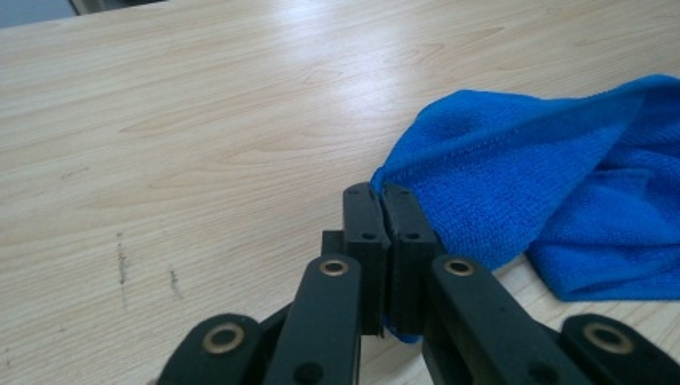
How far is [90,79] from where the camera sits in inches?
9.94

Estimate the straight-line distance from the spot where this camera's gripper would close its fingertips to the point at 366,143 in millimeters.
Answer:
111

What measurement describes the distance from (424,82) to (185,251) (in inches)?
7.88

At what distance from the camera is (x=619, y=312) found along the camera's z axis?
0.155 m

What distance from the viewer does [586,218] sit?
0.170m

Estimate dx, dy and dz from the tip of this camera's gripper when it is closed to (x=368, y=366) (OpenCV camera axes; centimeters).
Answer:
(0.1, 6.2, 2.4)

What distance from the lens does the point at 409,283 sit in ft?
0.258

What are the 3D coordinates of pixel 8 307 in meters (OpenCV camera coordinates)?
(-0.142, 0.049, 0.148)

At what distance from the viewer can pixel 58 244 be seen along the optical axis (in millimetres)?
167

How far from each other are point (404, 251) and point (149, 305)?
4.98 inches

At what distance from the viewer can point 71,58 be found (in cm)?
26.9

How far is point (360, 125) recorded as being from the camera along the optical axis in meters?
0.228

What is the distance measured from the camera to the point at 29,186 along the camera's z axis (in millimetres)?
189

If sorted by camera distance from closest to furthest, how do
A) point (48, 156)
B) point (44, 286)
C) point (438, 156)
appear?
point (438, 156)
point (44, 286)
point (48, 156)

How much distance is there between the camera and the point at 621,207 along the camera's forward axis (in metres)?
0.174

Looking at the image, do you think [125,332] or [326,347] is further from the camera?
[125,332]

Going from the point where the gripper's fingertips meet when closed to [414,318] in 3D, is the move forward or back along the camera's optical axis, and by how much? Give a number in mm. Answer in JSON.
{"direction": "back", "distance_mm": 34}

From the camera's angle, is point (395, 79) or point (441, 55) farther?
point (441, 55)

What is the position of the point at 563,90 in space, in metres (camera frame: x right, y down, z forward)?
(0.168, -0.077, 0.260)

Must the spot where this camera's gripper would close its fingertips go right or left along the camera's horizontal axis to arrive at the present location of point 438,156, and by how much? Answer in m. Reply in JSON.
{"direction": "right", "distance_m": 0.028}

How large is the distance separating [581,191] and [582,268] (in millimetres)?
44

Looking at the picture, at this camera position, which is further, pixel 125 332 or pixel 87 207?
pixel 87 207

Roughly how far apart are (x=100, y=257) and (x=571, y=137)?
0.226 m

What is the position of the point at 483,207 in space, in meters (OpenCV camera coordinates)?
(0.052, 0.006, 0.127)

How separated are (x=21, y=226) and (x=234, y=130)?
11.9cm

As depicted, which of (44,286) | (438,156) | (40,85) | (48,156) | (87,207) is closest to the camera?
(438,156)

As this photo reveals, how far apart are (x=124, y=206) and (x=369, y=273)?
0.159 metres
